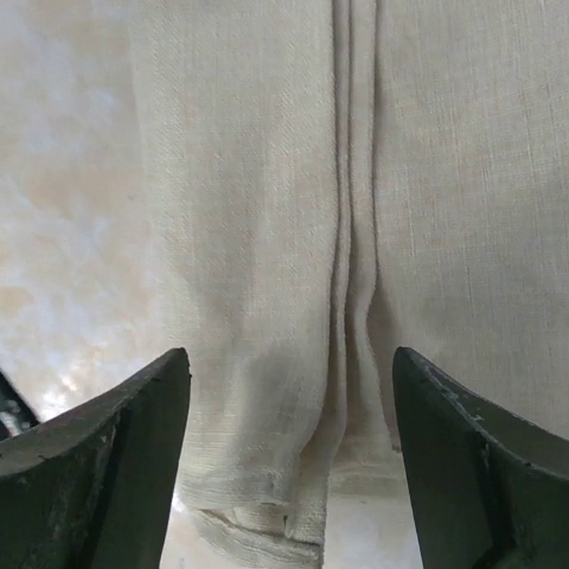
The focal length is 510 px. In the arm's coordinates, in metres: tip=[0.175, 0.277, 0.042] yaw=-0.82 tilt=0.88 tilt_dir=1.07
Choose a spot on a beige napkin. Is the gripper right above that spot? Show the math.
Beige napkin: at (421, 157)
Spot straight below the gripper: (311, 349)
Gap right in the picture: about 0.033 m
Gap up in the picture: about 0.061 m
Picture right, in the arm's axes = (cos(yaw), sin(yaw)) = (cos(-0.82), sin(-0.82)) = (0.682, -0.731)
Picture up, in the arm's axes = (-sin(yaw), cos(yaw)) = (0.731, 0.682)
Move = gap right * picture right + gap up * picture up = 0.033 * (0.682, -0.731) + 0.061 * (0.731, 0.682) = (0.067, 0.017) m
Goal = tip + move = (0.175, 0.277) + (0.067, 0.017) = (0.242, 0.294) m
Distance to move = sqrt(0.067^2 + 0.017^2) = 0.069 m
Lined up (within 0.02 m)? 0.069 >= 0.02, so no
